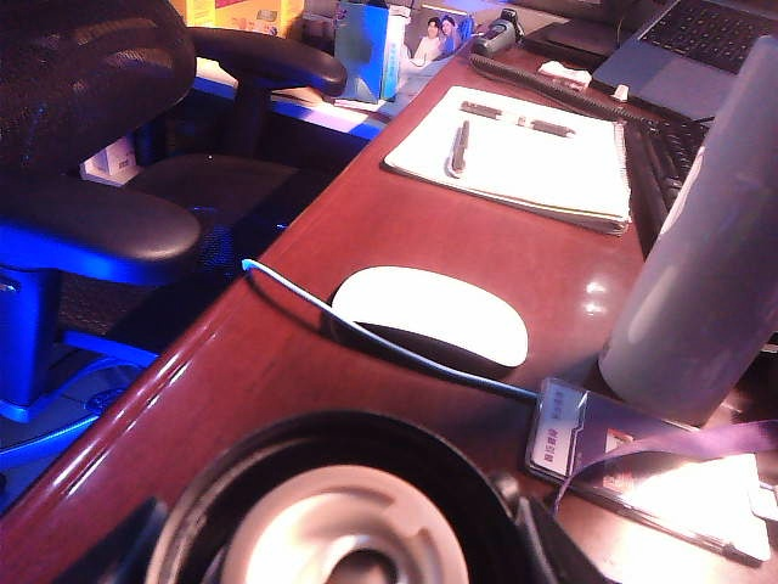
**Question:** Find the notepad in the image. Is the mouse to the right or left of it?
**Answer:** left

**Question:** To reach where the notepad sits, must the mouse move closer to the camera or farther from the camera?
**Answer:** farther

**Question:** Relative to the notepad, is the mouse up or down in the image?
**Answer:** down

